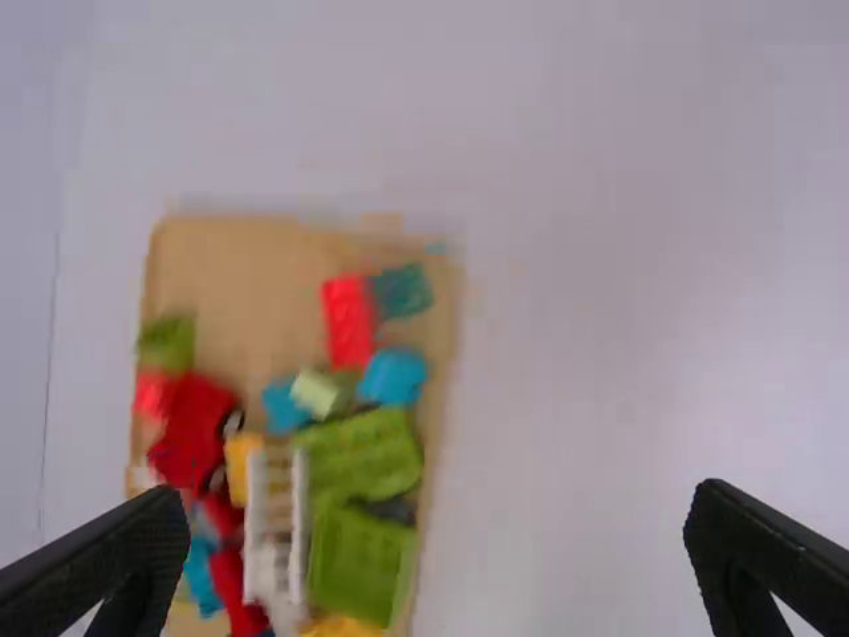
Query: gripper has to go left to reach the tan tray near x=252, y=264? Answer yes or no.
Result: Yes.
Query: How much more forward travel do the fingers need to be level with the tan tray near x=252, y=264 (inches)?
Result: 12.0 inches.
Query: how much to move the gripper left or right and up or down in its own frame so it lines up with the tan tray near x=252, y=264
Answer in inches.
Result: 5.5 inches to the left / 2.4 inches down.
